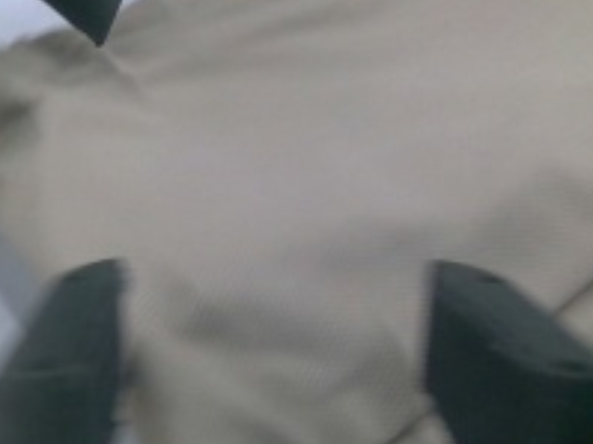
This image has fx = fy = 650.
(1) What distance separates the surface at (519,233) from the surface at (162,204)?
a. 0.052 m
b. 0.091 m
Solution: b.
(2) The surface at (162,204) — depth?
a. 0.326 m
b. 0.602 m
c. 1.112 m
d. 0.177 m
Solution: d.
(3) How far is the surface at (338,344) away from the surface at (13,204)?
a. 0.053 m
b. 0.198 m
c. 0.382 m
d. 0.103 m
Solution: d.
